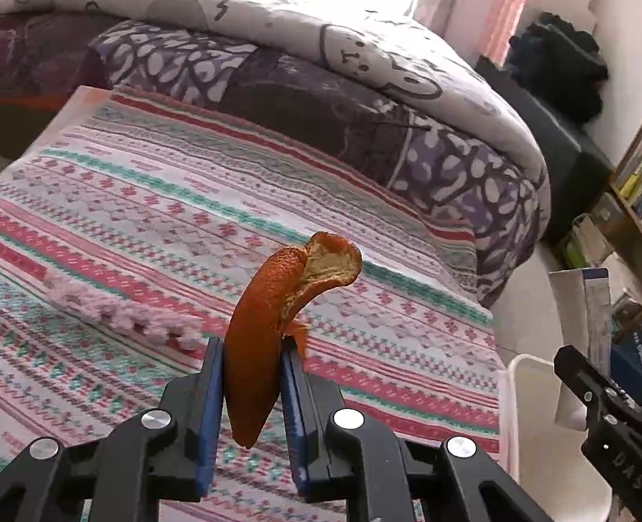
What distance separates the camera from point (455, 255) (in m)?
0.497

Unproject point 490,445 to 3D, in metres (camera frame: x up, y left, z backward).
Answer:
(-0.172, -0.171, -0.296)

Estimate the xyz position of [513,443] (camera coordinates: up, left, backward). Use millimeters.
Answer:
(-182, -206, -308)

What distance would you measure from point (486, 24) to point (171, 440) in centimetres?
262.3

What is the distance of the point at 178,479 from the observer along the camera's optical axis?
0.194ft

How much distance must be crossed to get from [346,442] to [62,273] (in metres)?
0.297

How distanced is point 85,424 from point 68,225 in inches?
7.77

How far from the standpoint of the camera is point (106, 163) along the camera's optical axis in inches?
13.90

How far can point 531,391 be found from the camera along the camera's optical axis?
0.410 meters

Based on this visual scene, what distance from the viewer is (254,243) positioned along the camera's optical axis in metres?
0.353

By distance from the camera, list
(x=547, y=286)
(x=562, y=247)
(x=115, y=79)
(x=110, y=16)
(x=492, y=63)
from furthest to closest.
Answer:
1. (x=492, y=63)
2. (x=562, y=247)
3. (x=547, y=286)
4. (x=110, y=16)
5. (x=115, y=79)

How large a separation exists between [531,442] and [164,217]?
572mm

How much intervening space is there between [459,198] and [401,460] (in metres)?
0.509

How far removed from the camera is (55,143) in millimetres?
363

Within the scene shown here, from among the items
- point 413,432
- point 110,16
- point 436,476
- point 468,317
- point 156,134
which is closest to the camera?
point 436,476

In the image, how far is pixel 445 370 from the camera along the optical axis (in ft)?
1.113

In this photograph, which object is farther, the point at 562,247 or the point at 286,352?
the point at 562,247

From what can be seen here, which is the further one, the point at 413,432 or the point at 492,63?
the point at 492,63

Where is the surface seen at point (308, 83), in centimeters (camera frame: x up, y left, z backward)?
(25.4, 0.9, -48.7)

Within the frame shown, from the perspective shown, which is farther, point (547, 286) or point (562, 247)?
point (562, 247)

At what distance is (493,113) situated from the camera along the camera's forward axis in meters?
0.537

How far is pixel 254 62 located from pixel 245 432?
1.718ft

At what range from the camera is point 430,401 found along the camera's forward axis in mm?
311
